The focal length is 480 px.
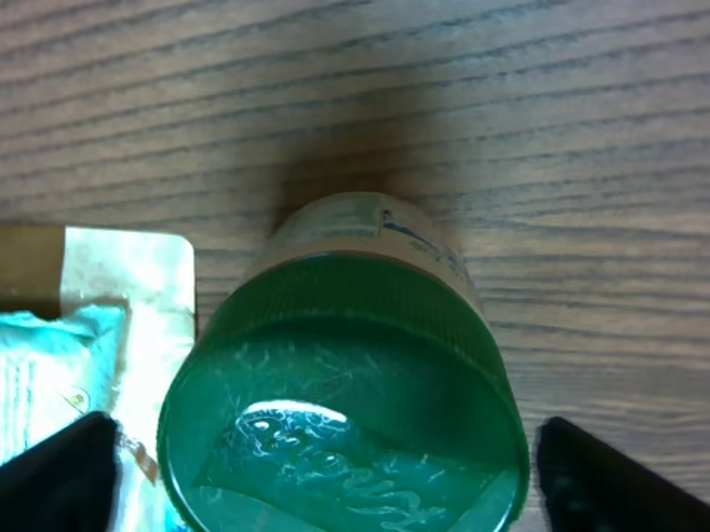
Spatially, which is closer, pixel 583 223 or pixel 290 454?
pixel 290 454

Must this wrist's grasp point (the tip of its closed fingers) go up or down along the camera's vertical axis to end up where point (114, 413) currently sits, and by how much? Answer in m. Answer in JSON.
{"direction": "down", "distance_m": 0.021}

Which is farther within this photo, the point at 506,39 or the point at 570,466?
the point at 506,39

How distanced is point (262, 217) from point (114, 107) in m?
0.057

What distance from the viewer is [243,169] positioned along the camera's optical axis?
5.93 inches

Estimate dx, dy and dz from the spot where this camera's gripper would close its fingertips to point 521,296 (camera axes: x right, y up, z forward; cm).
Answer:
(5.9, 2.4, 6.5)

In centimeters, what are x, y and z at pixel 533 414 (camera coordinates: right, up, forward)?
(6.5, -5.4, 17.6)

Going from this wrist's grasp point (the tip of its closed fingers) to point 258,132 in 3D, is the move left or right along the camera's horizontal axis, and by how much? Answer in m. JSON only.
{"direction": "left", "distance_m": 0.026}

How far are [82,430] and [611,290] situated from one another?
153mm

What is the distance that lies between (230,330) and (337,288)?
0.019 meters

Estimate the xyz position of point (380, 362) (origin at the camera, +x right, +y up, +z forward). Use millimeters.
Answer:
(4, -15, 73)

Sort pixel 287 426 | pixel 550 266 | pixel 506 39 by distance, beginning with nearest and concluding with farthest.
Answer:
pixel 287 426 < pixel 506 39 < pixel 550 266

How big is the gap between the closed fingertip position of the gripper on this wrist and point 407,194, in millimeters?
82

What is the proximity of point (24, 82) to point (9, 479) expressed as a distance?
5.22 inches

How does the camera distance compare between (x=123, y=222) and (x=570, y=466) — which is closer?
(x=570, y=466)

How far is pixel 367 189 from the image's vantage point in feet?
0.494

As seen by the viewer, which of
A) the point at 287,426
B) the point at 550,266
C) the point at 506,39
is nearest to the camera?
the point at 287,426

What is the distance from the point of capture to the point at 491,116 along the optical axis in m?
0.141

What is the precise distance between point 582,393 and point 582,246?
5.6 cm

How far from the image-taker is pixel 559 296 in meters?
0.159

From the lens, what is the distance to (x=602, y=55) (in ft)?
0.438

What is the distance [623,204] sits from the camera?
0.148 metres

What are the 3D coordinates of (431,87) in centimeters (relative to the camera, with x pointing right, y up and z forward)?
(2.2, 5.2, 13.9)

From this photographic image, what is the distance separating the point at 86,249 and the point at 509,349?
0.491ft

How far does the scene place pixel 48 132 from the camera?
15.0 centimetres

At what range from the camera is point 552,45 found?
133 millimetres

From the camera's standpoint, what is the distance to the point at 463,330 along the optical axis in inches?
3.19
